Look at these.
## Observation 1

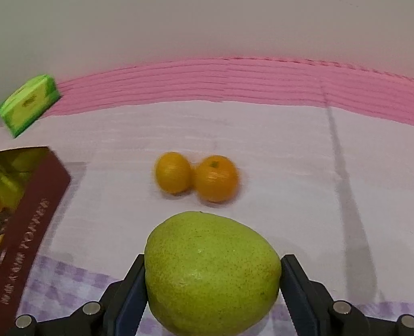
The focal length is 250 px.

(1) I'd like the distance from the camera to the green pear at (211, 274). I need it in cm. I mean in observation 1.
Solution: About 8.6 centimetres from the camera.
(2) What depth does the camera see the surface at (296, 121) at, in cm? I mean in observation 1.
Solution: 27.8 centimetres.
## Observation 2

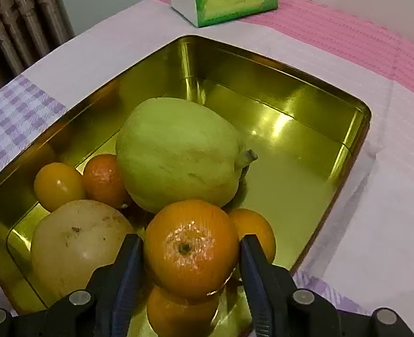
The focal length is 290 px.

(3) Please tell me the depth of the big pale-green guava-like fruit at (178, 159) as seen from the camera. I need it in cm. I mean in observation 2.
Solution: The big pale-green guava-like fruit at (178, 159) sits about 12.0 centimetres away.
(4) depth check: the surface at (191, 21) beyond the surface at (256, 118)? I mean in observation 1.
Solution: yes
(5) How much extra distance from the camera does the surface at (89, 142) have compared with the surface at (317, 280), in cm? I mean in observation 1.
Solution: It's 15.2 centimetres deeper.
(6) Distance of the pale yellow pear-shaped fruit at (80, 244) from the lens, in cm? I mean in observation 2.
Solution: About 12.6 centimetres from the camera.
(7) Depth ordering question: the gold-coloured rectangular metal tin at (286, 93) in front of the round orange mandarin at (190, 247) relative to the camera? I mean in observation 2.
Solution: no
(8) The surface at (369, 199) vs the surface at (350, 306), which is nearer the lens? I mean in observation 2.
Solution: Looks like the surface at (350, 306).
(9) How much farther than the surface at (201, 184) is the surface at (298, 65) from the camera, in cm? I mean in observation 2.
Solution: 15.5 centimetres farther.
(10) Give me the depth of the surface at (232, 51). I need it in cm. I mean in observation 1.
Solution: Close to 40.5 centimetres.
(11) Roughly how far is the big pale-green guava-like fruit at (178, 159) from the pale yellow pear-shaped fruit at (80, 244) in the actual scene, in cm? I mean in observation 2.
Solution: The distance is about 6.4 centimetres.
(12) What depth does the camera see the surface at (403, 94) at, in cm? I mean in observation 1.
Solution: The surface at (403, 94) sits about 30.1 centimetres away.
